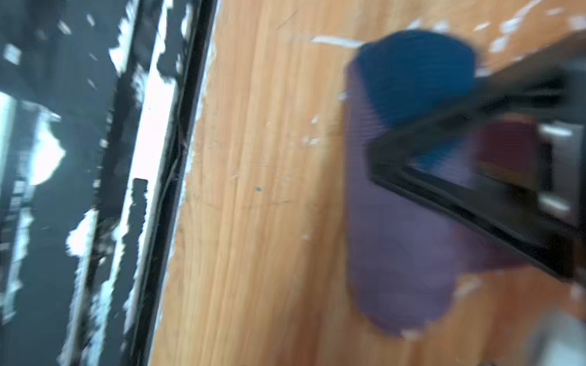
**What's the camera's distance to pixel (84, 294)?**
16.0 centimeters

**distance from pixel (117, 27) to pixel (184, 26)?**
2.2 centimeters

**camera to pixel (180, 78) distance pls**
15.6 centimeters

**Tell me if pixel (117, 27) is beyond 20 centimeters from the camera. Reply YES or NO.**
NO

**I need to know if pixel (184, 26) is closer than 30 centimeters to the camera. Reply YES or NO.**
YES

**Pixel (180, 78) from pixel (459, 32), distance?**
12.9 centimeters

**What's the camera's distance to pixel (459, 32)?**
17.2 centimeters

